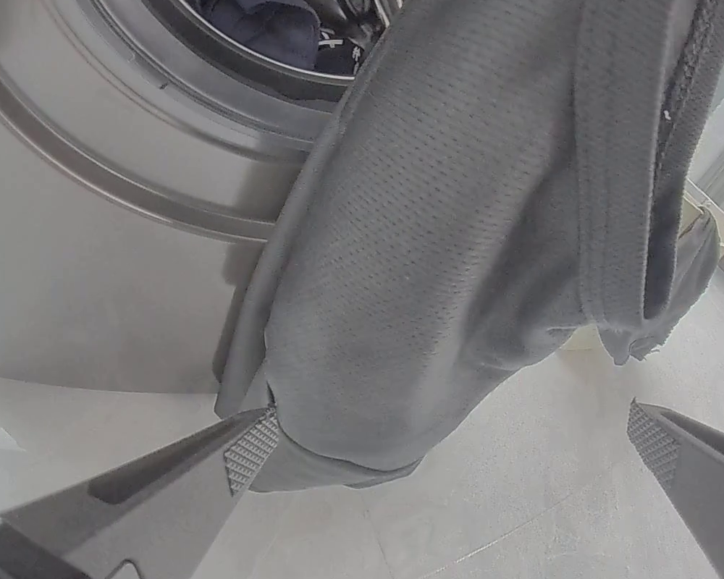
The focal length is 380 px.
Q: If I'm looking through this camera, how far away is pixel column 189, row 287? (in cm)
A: 27 cm
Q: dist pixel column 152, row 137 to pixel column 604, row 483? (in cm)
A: 66 cm
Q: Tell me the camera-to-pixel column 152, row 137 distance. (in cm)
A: 19 cm
